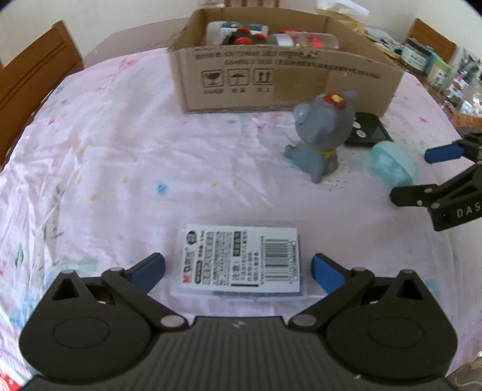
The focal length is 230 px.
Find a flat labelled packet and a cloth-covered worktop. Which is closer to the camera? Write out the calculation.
Flat labelled packet: at (237, 261), depth ≈ 14.2 cm
Cloth-covered worktop: at (120, 168), depth ≈ 18.8 cm
Compare the depths: 14.2 < 18.8
Answer: flat labelled packet
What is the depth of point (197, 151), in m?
0.199
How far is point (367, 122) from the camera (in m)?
0.217
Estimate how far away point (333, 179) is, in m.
0.186
